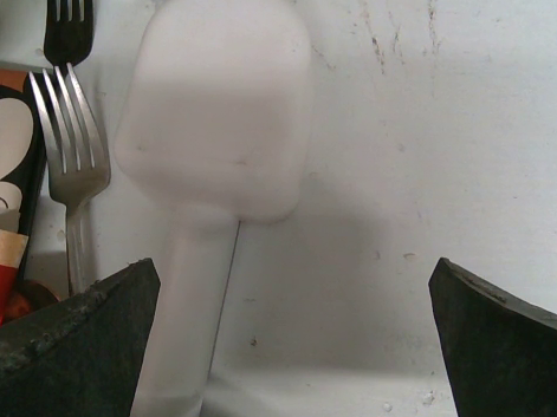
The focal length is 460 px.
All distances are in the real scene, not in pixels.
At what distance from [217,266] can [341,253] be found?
0.157ft

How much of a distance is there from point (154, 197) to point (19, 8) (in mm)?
123

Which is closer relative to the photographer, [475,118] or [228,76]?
[228,76]

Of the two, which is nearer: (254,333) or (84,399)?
(84,399)

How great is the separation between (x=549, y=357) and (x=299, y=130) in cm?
10.4

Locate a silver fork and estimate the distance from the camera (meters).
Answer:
(71, 160), 0.193 meters

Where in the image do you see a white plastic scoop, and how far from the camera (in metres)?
(217, 111), 0.154 metres

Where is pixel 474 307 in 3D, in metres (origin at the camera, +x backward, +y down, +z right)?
(-0.111, 0.024, 0.047)

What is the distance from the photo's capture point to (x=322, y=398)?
6.53 inches

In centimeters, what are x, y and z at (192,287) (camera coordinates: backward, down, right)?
(-16.9, 2.9, -3.2)

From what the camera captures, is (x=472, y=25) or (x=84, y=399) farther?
(x=472, y=25)

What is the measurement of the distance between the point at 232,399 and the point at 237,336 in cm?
2.3

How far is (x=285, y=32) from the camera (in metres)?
0.163

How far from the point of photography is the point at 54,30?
0.694 feet

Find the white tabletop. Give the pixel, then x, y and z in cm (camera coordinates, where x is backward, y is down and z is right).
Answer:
[475, 111], at (-19.1, -3.9, 8.0)

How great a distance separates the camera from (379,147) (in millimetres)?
190

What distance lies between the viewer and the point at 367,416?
16.3 centimetres

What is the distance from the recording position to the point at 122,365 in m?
0.110

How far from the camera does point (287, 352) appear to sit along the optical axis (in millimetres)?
172

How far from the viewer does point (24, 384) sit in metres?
0.070
